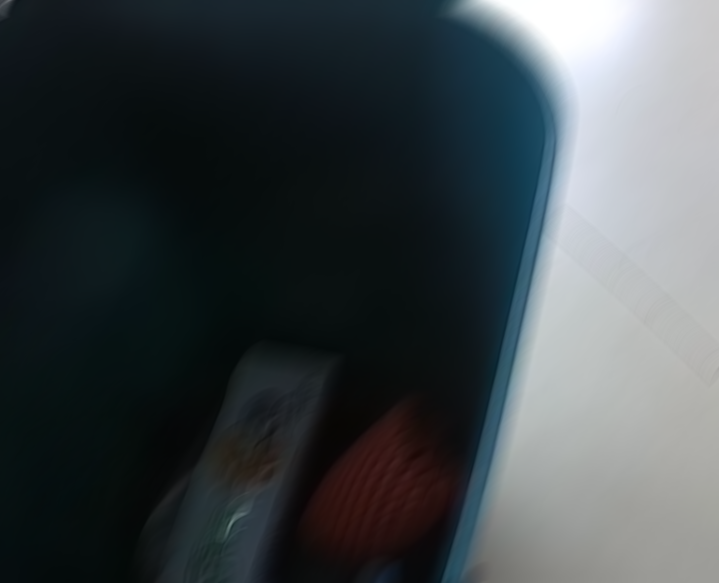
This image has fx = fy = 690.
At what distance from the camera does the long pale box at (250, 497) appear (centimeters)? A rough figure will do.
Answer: 35 centimetres
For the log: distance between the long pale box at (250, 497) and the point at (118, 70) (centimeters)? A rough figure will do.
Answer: 22 centimetres
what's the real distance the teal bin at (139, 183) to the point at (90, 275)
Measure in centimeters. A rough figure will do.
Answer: 5 centimetres
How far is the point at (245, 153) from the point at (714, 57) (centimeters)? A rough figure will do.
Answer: 60 centimetres
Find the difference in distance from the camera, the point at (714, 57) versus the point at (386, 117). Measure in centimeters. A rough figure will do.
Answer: 43 centimetres
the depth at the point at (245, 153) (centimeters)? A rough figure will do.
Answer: 25 centimetres
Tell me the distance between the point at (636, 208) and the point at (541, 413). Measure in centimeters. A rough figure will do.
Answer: 20 centimetres
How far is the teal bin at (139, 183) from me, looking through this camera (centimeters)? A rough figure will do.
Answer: 27 centimetres
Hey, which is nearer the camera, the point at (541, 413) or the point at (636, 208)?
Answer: the point at (541, 413)
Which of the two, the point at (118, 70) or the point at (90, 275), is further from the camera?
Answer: the point at (90, 275)
